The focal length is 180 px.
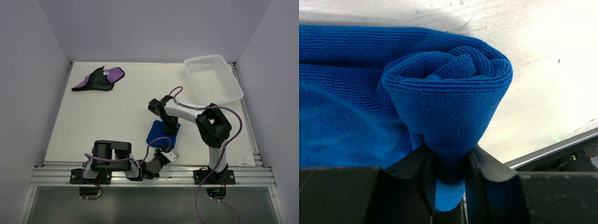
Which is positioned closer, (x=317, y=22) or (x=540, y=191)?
(x=540, y=191)

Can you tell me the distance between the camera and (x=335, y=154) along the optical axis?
14.9 centimetres

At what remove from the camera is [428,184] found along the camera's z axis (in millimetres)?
88

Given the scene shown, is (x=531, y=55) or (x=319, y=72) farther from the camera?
(x=531, y=55)

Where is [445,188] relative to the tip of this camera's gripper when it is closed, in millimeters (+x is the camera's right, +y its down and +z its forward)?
(-4, 37, -14)

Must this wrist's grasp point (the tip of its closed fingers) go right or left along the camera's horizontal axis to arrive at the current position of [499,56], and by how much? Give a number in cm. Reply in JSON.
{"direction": "right", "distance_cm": 3.0}

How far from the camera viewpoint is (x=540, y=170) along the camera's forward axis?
0.31 metres

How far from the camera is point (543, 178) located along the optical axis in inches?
1.29

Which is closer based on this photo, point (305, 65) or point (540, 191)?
point (540, 191)

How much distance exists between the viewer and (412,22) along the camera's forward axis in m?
0.10

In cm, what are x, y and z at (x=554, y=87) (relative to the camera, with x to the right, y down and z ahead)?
(10.6, -2.9, 18.8)

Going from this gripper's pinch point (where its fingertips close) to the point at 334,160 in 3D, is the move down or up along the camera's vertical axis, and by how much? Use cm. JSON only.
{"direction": "down", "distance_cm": 2.1}

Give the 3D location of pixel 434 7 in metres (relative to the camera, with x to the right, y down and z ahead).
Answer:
(-0.010, -0.060, 0.102)

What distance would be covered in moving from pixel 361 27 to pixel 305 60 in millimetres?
36

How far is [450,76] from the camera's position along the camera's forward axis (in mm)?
96

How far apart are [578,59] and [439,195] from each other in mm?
174

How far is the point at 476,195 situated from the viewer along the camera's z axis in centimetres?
7.2

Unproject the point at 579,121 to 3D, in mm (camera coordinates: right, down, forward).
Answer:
(185, 9, 263)

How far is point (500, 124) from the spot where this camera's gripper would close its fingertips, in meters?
0.08

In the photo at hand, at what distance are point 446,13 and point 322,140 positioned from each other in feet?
0.41

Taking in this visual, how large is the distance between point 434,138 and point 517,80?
0.10m

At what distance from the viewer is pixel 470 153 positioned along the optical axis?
101 mm

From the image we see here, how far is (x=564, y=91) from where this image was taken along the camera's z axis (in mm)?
200

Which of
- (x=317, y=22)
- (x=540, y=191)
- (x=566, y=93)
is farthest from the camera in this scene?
(x=566, y=93)

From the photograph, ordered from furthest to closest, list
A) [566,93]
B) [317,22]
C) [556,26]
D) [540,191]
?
1. [566,93]
2. [556,26]
3. [317,22]
4. [540,191]

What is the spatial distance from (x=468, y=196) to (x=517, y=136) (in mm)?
153

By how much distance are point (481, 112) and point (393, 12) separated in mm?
71
